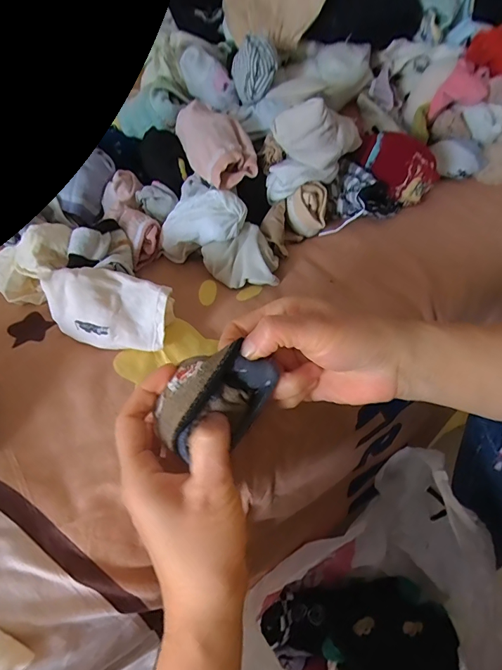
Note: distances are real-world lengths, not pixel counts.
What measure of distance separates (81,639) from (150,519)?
0.407 ft

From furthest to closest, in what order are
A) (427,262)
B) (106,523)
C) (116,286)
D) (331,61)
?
(331,61) > (427,262) > (116,286) > (106,523)

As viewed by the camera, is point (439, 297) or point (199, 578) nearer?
point (199, 578)

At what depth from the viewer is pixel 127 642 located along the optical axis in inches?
11.56

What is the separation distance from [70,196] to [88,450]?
0.919ft

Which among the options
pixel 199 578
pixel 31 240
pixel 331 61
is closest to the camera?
pixel 199 578

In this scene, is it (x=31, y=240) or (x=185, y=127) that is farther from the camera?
(x=185, y=127)

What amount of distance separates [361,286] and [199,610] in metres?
0.305

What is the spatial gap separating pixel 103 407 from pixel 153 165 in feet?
0.919

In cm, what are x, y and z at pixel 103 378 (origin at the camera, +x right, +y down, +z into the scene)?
(-12.2, 3.6, 32.6)

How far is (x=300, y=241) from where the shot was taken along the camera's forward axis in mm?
438

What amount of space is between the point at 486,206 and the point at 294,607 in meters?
0.557

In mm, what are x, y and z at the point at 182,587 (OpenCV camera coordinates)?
(-36, 133, 208)

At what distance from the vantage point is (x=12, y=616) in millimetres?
233

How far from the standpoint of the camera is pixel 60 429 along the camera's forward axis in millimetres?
301

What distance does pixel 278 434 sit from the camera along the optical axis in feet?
1.034

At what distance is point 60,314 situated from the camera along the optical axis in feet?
1.058

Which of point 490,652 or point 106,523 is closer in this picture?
point 106,523

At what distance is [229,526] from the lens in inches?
8.60

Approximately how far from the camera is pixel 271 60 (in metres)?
0.418

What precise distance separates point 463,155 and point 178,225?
13.92 inches

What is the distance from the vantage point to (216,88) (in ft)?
1.501

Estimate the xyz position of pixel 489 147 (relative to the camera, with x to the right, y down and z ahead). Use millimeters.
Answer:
(295, -232, 488)
